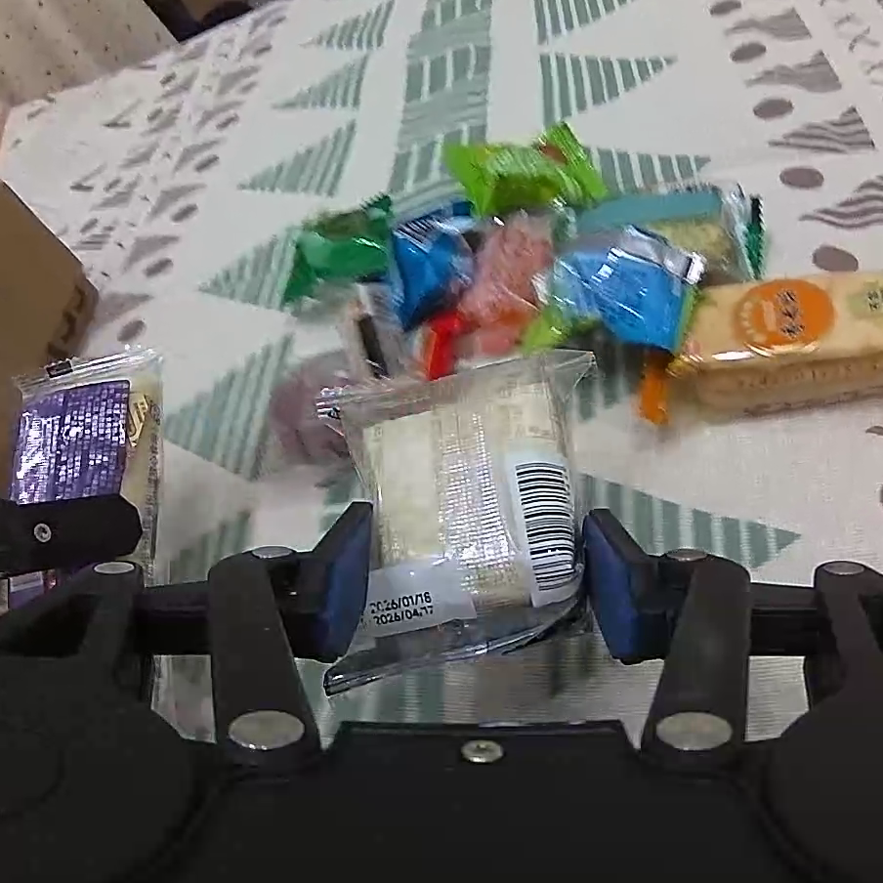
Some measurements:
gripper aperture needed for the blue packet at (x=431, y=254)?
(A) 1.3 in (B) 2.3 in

A

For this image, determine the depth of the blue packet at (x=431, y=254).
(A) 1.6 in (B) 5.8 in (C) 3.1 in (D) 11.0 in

D

